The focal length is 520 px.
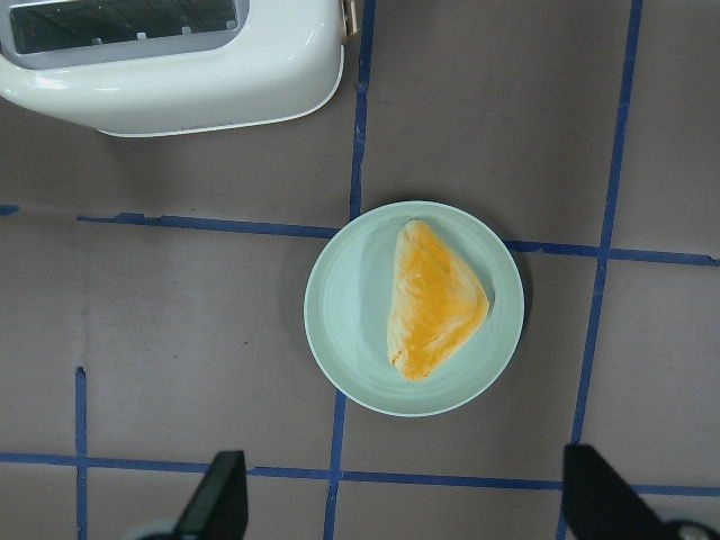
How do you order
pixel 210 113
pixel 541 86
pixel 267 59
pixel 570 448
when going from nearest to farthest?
1. pixel 570 448
2. pixel 267 59
3. pixel 210 113
4. pixel 541 86

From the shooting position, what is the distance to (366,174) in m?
0.474

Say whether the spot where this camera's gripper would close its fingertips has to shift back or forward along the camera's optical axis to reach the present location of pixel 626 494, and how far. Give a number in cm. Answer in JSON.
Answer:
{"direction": "back", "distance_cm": 4.3}

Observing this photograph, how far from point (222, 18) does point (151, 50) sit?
48mm

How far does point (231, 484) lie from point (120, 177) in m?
0.408

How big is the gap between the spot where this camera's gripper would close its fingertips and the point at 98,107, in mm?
284

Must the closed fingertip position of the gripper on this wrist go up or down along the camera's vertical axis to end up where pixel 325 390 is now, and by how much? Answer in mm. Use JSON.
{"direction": "down", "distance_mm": 60}

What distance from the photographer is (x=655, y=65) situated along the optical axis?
470mm

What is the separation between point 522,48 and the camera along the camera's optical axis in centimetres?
46.3

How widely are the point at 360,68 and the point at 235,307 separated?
0.807 ft

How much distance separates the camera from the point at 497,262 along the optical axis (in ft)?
1.563

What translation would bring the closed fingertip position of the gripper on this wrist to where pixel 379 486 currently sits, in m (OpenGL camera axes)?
(0.002, -0.160, -0.360)

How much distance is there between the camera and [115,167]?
0.464m

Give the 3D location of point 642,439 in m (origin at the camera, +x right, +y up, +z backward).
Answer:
(0.279, -0.175, -0.523)

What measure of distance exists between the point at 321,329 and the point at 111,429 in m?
0.227

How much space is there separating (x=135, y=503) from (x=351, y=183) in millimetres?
378

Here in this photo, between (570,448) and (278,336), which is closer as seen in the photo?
(570,448)

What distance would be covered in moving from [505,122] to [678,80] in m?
0.164

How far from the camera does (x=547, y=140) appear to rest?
47.6 centimetres

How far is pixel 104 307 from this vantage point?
1.582ft

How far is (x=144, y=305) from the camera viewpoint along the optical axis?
0.483 metres

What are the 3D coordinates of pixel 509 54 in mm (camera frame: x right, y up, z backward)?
(127, 189, -464)

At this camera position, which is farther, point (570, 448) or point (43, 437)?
point (43, 437)

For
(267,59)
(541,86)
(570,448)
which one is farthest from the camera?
(541,86)

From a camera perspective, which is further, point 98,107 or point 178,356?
point 178,356

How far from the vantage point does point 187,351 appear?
1.612 feet

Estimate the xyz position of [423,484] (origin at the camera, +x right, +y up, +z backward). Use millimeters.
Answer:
(57, -218, -521)
